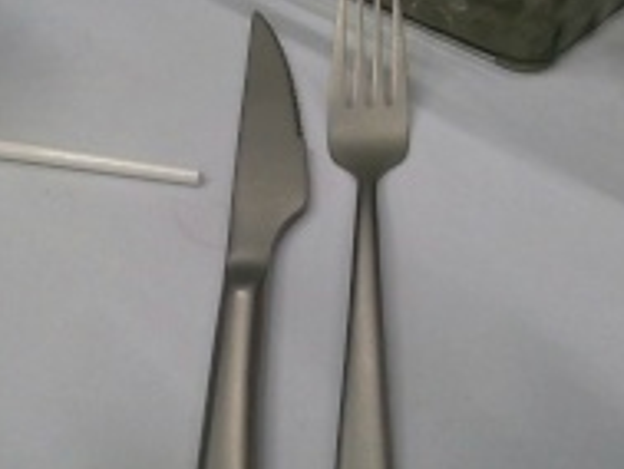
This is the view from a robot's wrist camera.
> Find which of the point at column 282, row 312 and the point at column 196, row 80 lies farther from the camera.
the point at column 196, row 80
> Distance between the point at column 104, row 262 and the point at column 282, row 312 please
52 millimetres
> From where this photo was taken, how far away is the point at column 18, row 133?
228 millimetres
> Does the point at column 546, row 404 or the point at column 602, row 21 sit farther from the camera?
the point at column 602, row 21
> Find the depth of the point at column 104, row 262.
188 millimetres
